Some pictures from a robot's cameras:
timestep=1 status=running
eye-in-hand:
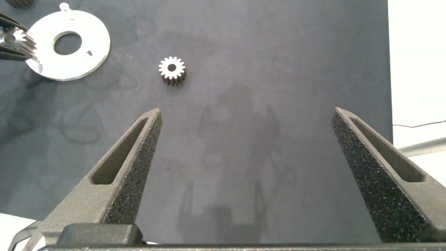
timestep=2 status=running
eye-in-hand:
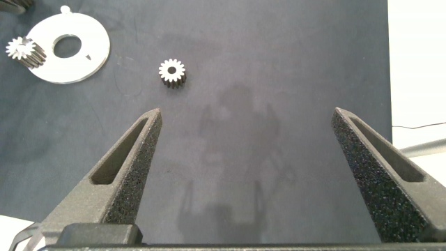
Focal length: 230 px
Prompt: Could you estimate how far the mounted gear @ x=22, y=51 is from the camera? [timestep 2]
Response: Looks like 35.1 centimeters.

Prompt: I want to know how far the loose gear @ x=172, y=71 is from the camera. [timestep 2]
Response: 37.9 centimeters.

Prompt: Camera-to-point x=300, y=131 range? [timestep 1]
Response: It's about 38.0 centimeters away.

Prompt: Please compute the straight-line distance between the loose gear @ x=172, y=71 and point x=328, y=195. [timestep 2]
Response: Roughly 32.3 centimeters.

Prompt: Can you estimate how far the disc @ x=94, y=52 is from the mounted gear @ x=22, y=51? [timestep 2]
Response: Roughly 9.8 centimeters.

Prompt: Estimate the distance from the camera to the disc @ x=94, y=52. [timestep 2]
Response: 39.0 centimeters or so.

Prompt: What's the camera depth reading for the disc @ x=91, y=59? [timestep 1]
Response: 38.2 centimeters from the camera.

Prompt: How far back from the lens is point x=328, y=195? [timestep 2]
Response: Roughly 35.6 centimeters.

